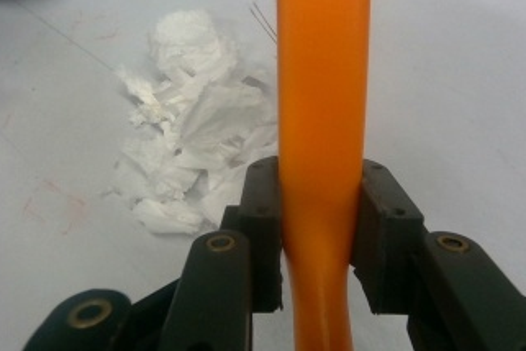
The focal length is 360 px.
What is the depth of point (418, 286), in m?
0.075
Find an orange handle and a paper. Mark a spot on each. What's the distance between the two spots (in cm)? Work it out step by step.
Orange handle: at (325, 94), depth ≈ 8.3 cm
Paper: at (190, 135), depth ≈ 21.1 cm
Offset across the image ≈ 6.4 cm
Depth offset = 21.1 - 8.3 = 12.8 cm
Distance = sqrt(offset across the image^2 + depth offset^2) = sqrt(6.4^2 + 12.8^2) = 14.3 cm
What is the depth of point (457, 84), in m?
0.214
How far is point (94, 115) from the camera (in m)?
0.263
